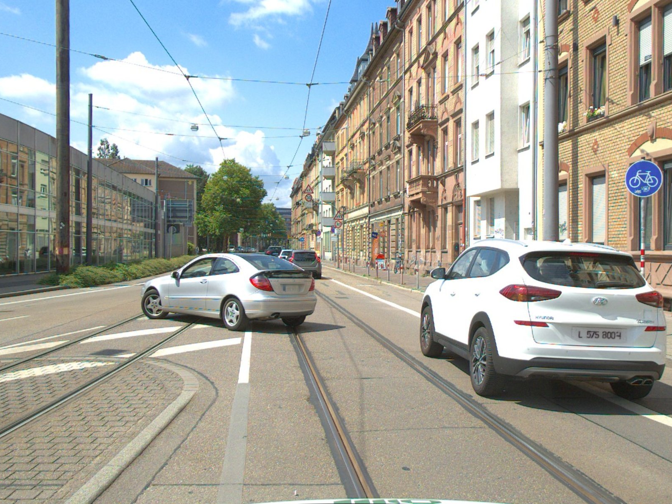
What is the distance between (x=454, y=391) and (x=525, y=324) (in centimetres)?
148

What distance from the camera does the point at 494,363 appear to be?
687 cm

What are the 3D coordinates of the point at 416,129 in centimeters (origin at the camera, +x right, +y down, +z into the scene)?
(413, -602, 3495)

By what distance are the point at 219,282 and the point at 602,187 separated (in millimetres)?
10707

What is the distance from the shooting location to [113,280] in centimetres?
3077

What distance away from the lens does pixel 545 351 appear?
246 inches

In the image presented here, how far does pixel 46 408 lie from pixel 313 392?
2644 mm

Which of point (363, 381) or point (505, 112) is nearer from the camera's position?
point (363, 381)

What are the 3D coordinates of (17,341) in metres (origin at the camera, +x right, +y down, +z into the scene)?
(-5.31, 1.41, 11.44)

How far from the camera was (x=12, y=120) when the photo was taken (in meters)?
32.0

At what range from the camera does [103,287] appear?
89.3ft

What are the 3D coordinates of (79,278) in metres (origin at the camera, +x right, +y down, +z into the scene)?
(-10.38, 1.01, 27.69)

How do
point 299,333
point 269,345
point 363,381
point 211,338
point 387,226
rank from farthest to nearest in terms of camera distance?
point 387,226, point 299,333, point 211,338, point 269,345, point 363,381

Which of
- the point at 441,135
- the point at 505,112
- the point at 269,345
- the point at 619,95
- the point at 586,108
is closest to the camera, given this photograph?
the point at 269,345

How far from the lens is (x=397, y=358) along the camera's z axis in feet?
31.4

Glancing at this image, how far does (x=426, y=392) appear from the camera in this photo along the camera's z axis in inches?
290

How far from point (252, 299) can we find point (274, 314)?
1.54 feet

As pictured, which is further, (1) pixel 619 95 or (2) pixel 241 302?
(1) pixel 619 95

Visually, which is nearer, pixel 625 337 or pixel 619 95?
pixel 625 337

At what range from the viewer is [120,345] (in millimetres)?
10660

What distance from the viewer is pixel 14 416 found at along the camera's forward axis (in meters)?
6.20

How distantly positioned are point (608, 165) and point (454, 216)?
556 inches

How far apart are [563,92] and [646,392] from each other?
49.9 feet
